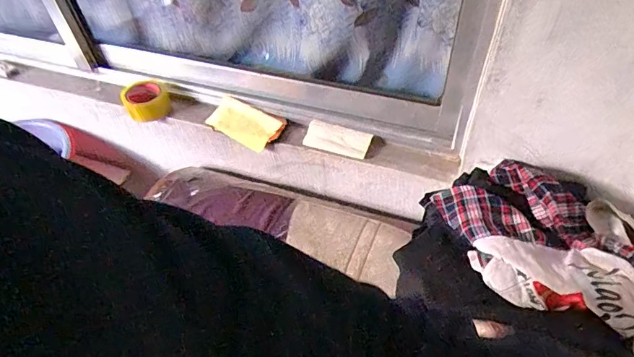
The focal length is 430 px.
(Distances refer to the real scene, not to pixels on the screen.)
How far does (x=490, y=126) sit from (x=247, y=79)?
558 mm

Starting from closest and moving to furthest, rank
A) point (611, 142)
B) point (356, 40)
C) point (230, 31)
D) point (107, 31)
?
1. point (611, 142)
2. point (356, 40)
3. point (230, 31)
4. point (107, 31)

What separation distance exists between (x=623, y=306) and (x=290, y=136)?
652 mm

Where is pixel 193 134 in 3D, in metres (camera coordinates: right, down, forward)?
(-0.294, -0.106, 1.019)

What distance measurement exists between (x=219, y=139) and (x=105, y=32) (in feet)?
1.707

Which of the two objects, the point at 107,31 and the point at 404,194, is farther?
the point at 107,31

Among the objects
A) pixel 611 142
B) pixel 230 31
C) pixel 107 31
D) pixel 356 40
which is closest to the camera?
pixel 611 142

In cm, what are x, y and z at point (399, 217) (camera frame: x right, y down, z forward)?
(18.5, 8.8, 96.0)

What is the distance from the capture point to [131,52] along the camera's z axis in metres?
1.037

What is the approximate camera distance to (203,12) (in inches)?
37.57

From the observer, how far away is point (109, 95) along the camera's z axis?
111.3 cm

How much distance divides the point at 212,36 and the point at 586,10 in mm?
785

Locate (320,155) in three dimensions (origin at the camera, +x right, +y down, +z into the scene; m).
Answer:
(0.009, -0.051, 0.929)

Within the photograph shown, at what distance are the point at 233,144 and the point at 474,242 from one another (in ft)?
1.896

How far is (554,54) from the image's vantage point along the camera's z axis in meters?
0.587

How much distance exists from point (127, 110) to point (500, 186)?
0.831 m

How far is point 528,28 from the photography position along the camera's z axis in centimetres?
57.1

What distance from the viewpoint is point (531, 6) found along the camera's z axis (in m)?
0.547

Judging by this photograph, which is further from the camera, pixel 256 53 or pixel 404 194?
pixel 256 53

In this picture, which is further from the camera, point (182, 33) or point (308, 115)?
point (182, 33)

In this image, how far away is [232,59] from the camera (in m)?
1.119

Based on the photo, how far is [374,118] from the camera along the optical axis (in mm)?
927

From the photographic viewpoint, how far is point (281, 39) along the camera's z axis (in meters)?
1.006
